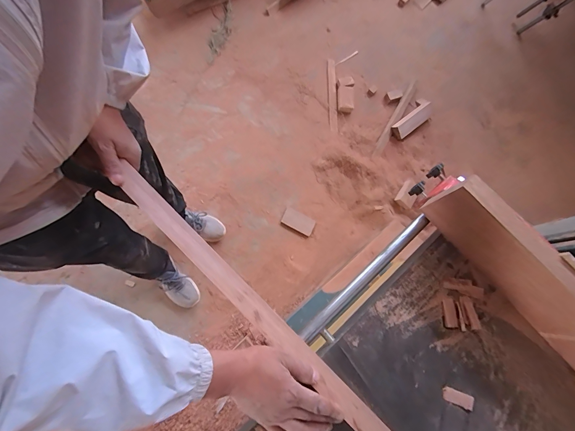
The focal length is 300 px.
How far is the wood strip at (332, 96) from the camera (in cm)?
154.7
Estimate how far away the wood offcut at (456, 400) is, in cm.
44.9
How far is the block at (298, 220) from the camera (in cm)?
136.2
